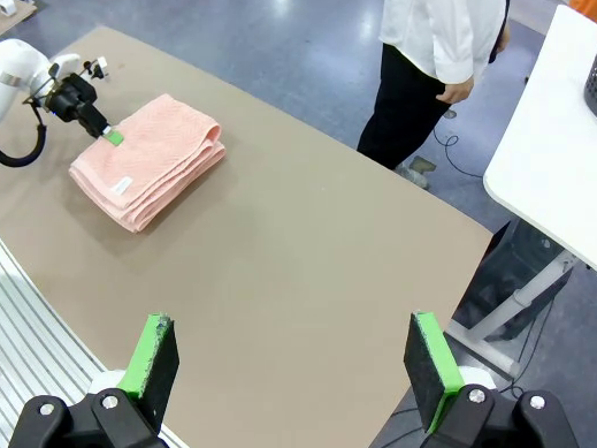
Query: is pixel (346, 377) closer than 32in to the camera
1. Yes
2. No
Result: 1
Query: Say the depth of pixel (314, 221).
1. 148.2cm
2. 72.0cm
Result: 2
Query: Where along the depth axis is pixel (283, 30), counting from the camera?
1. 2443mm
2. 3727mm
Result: 1
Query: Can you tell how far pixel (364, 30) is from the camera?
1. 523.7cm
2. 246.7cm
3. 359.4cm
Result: 2
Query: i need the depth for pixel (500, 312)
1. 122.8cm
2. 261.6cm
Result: 1
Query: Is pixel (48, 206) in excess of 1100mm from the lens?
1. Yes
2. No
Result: 2
